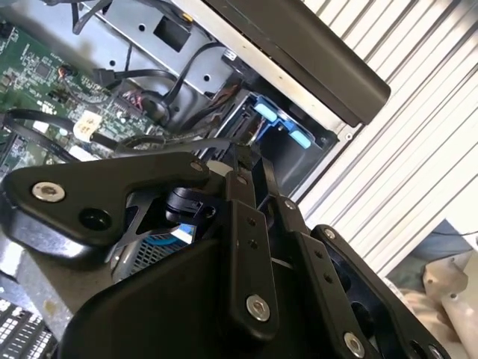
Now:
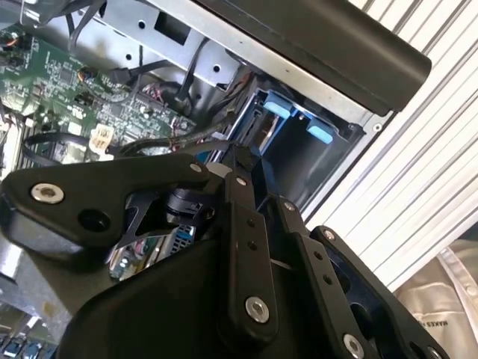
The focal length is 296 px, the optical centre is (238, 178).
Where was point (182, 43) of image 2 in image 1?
[178, 50]
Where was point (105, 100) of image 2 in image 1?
[81, 100]
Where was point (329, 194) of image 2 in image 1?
[304, 196]
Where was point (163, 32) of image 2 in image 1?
[161, 38]
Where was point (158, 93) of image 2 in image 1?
[139, 100]
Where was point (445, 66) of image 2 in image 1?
[389, 111]
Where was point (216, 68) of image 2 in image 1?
[207, 77]
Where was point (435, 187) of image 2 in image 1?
[380, 215]
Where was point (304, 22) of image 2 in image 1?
[298, 38]
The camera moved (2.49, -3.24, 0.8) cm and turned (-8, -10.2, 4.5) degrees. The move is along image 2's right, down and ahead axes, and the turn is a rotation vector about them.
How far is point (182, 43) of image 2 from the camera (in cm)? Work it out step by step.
In image 1: (178, 50)
Lens distortion: small
With the camera's turn undone = (178, 50) rotated by (8, 10.2, -4.5) degrees = (217, 5)
Parallax in y = 5 - 43 = -38 px
Pixels from centre = 5 - 178 = -173 px
Depth = (focal length · move down - pixels from centre · move ahead) / parallax = (296 · (-3.24) - (-173) · 0.8) / (-38) = (-959.04 - (-138.4)) / (-38) = -820.64 / (-38) = 21.6 cm
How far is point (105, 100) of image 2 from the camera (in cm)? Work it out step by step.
In image 1: (81, 100)
Lens distortion: small
With the camera's turn undone = (81, 100) rotated by (8, 10.2, -4.5) degrees = (131, 72)
Parallax in y = 72 - 100 = -28 px
Pixels from centre = 72 - 178 = -106 px
Depth = (focal length · move down - pixels from centre · move ahead) / parallax = (296 · (-3.24) - (-106) · 0.8) / (-28) = (-959.04 - (-84.8)) / (-28) = -874.24 / (-28) = 31.2 cm
